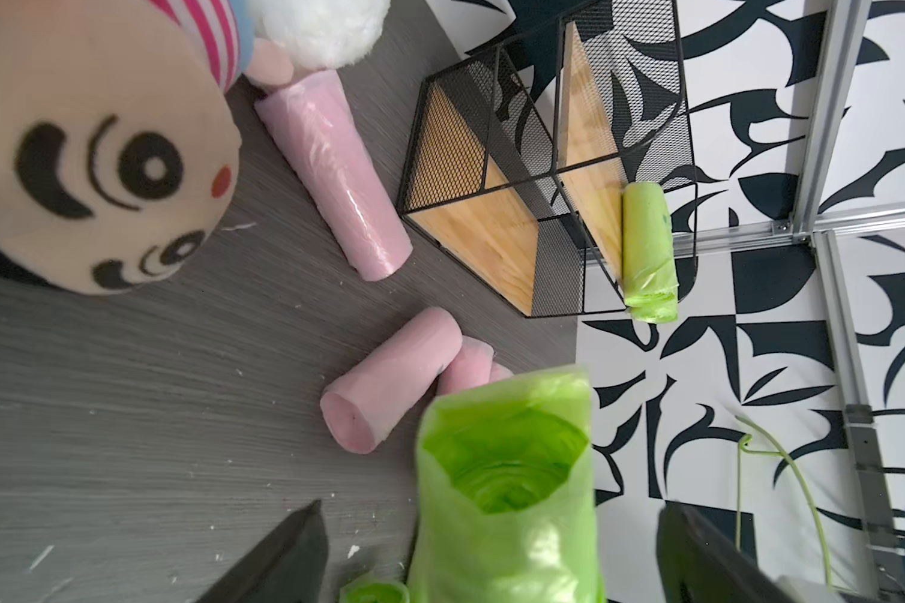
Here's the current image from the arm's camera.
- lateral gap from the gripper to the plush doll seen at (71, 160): left by 121 millimeters
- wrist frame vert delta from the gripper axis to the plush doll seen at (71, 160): up by 71 millimeters
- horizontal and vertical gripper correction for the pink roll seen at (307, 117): left by 111 millimeters, then up by 73 millimeters
